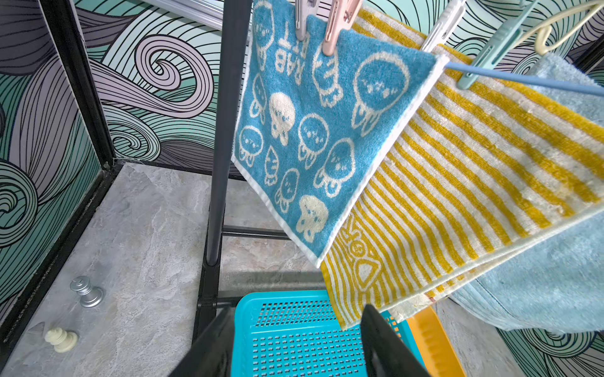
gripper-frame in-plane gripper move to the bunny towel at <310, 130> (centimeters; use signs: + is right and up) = 1.5, 3.5
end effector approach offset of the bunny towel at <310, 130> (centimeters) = 19.8
